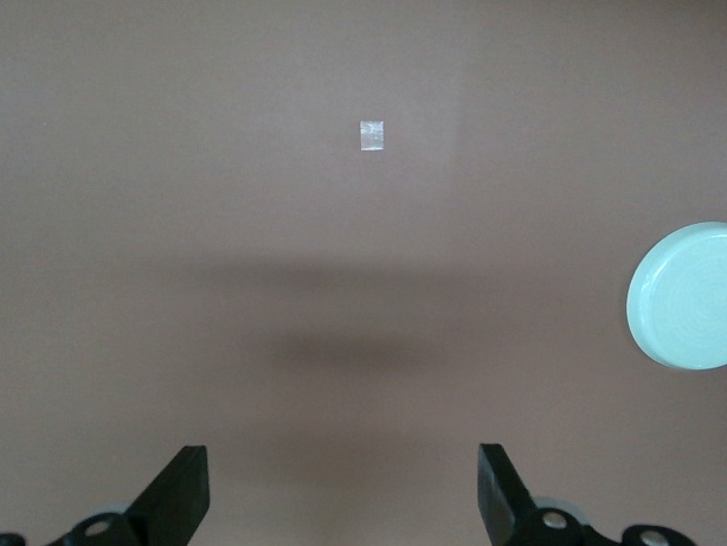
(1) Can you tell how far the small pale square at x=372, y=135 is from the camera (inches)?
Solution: roughly 19.2 in
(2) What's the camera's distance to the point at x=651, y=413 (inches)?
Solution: roughly 22.0 in
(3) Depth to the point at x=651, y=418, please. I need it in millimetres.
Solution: roughly 560 mm
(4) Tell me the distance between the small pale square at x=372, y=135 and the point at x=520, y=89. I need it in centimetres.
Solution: roughly 16.3 cm
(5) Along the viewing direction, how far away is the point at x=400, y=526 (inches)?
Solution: roughly 22.9 in
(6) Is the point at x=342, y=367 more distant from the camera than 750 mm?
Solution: nope
